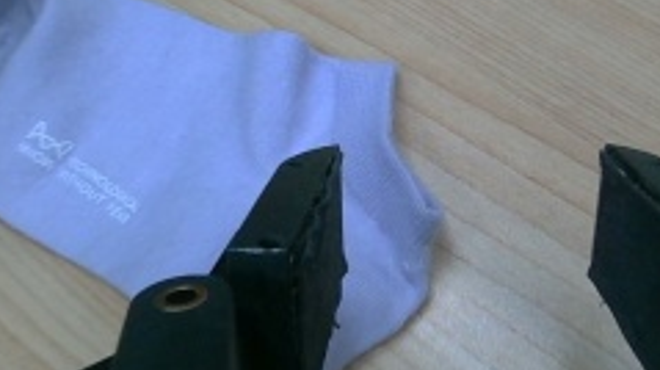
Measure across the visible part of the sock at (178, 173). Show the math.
Actual span ≈ 8.3 cm
Edges: (122, 292), (246, 33)
Span in the image = √((246 − 122)² + (292 − 33)²) = 287 px
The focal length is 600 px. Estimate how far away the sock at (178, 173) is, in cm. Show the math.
Distance from the camera = focal length × actual span ÷ span in the image = 600 × 8.3 ÷ 287 = 17.4 cm
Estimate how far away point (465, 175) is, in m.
0.156
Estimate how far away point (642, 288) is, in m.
0.086
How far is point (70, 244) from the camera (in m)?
0.156
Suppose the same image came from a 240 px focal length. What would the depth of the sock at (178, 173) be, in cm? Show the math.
Distance from the camera = focal length × actual span ÷ span in the image = 240 × 8.3 ÷ 287 = 6.9 cm
